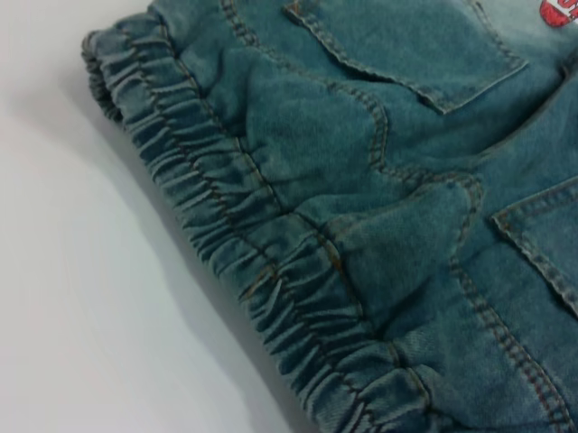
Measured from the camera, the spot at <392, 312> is 22.1 centimetres away.
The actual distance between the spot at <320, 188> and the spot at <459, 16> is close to 18.9 centimetres.
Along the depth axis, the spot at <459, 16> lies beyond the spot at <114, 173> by 12.3 centimetres.
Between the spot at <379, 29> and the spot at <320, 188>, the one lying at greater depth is the spot at <379, 29>.
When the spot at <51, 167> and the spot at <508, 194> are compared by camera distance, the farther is the spot at <508, 194>.
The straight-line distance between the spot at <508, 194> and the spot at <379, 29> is 12.5 centimetres.
